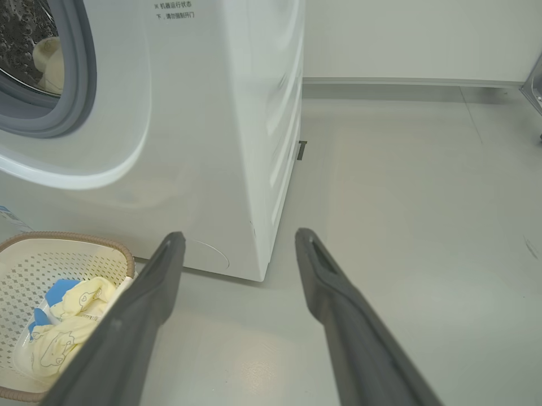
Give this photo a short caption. Gripper near a washer and laundry basket
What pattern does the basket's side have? The basket's side is dotted with many small holes.
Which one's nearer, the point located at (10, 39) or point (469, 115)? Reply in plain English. Of the point located at (10, 39) and point (469, 115), nearest the camera position is the point located at (10, 39).
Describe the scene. A white front-loading washing machine stands on a pale grey floor, with part of its round door visible at the upper left. A light basket holding pale yellow and blue fabric sits on the floor in front of it. Two dark gripper fingers reach in from the bottom of the view.
